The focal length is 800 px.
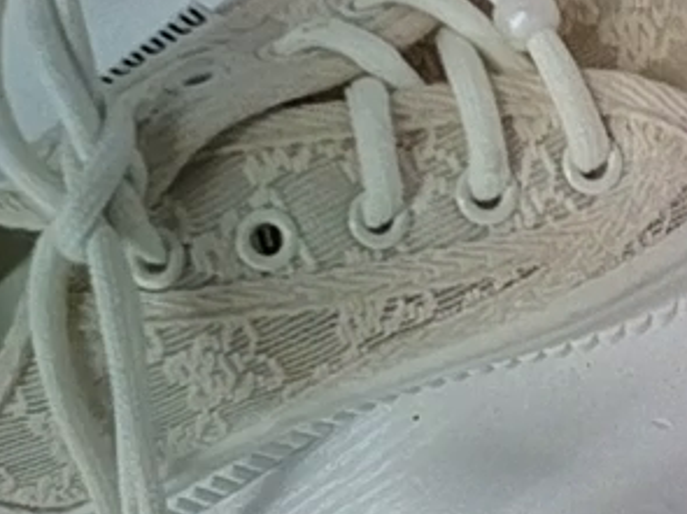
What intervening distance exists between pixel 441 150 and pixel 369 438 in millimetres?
76

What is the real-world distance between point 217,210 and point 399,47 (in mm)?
39

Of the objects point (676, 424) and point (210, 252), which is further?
point (676, 424)

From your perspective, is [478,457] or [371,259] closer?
[371,259]

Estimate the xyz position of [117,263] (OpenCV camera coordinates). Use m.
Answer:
(-0.029, 0.001, 0.102)

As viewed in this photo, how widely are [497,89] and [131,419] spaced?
69 mm

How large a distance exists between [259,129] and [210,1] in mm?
99

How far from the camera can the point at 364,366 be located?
112 mm

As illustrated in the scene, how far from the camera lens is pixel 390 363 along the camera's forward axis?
0.366 feet

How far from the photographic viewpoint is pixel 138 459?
0.319 feet

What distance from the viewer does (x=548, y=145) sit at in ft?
0.366

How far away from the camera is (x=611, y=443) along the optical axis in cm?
15.0

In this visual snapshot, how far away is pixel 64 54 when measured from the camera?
0.104 metres

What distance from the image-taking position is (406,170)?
0.381 feet

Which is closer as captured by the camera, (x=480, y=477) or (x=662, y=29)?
(x=662, y=29)

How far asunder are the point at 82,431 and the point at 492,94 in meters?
0.075

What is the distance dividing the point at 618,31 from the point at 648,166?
29mm

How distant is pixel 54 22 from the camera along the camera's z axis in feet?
0.340

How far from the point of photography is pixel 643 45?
0.123 meters

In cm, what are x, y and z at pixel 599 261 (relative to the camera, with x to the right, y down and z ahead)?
(3.6, 0.1, 10.9)

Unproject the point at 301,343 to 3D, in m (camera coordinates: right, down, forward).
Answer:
(-0.006, 0.012, 0.111)
